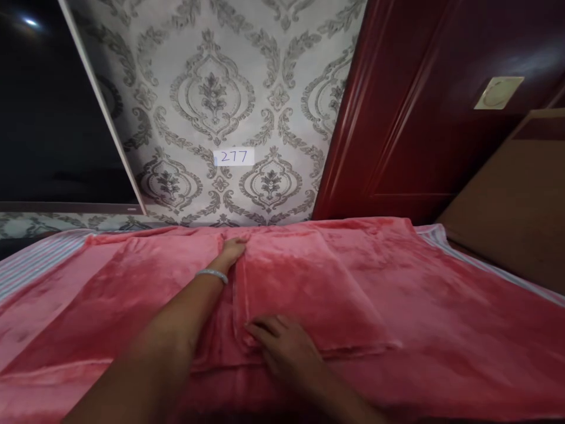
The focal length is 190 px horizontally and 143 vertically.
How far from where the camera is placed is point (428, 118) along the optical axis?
609 mm

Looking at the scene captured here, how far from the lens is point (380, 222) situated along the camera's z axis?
815 millimetres

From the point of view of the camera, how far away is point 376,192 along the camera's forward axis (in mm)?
754

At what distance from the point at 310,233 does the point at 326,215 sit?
204 millimetres

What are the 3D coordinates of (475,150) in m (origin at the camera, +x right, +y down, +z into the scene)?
(0.571, -0.244, 0.700)

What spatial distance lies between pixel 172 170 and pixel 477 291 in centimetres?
92.8

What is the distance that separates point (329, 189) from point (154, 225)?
698 millimetres

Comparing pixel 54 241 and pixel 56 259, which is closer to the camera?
pixel 56 259

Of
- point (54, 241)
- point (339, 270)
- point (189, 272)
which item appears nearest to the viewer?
point (189, 272)

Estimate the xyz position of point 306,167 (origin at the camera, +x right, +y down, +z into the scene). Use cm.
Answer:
(7.5, -19.7, 66.6)

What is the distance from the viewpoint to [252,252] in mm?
510

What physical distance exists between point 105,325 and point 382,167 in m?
0.882

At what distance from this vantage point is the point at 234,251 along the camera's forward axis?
0.453 meters

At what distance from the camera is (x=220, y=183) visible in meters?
0.627

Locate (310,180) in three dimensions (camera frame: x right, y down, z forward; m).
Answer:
(0.092, -0.147, 0.699)

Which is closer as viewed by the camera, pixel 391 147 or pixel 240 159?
pixel 240 159

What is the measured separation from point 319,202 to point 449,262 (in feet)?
1.389

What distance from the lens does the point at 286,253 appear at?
518mm

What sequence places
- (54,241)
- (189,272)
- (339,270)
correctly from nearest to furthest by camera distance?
(189,272), (339,270), (54,241)

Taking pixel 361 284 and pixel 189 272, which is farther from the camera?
pixel 361 284

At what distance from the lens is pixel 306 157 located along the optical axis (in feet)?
2.102

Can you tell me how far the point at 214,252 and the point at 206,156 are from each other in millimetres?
387

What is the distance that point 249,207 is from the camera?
71.1cm
